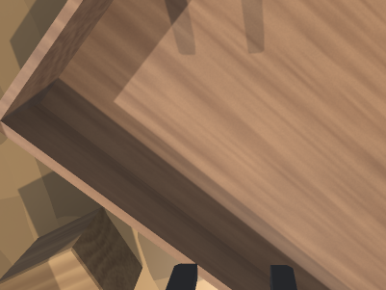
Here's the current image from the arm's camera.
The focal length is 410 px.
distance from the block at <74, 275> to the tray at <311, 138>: 0.113 m
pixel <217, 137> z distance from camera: 0.181 m
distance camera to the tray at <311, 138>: 0.176 m
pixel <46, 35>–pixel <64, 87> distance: 0.039 m
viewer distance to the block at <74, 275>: 0.170 m
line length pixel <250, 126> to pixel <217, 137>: 0.015 m
